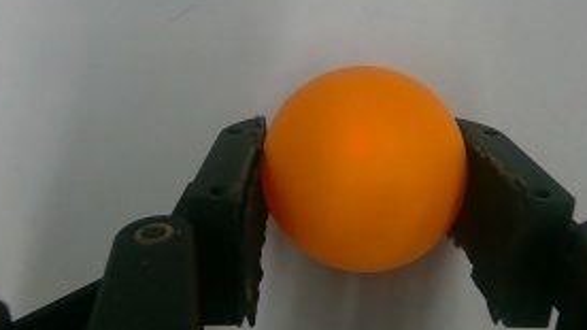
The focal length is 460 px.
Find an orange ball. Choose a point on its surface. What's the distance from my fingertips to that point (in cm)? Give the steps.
Where the fingertips would meet: at (356, 156), depth ~ 11.4 cm
Orange ball: at (364, 152), depth ~ 7.0 cm
Ahead = object depth - fingertip depth = 7.0 - 11.4 = -4.4 cm
Right of the fingertips ~ -0.2 cm
Down from the fingertips ~ -0.3 cm
Distance = sqrt(ahead**2 + right**2 + down**2) = sqrt((-4.4)**2 + (-0.2)**2 + (-0.3)**2) = 4.4 cm
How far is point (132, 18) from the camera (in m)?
0.133
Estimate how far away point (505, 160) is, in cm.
7.6
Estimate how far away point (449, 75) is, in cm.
12.0
